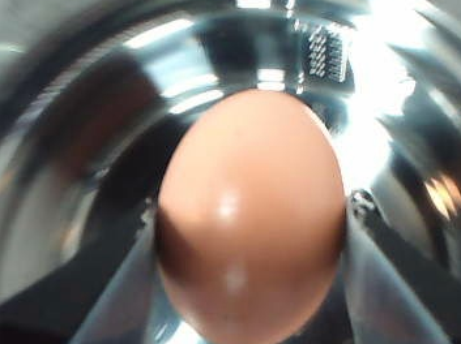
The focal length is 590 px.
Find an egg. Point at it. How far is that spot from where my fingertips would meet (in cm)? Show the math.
Where the fingertips would meet: at (258, 215), depth ≈ 13.4 cm
Egg: at (250, 222), depth ≈ 11.0 cm
Ahead = object depth - fingertip depth = 11.0 - 13.4 = -2.4 cm
Right of the fingertips ≈ -0.1 cm
Down from the fingertips ≈ -0.3 cm
Distance = √(ahead² + right² + down²) = √((-2.4)² + (-0.1)² + (-0.3)²) = 2.4 cm
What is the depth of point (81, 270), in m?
0.09
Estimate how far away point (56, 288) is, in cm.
8.8
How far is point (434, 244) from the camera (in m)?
0.26
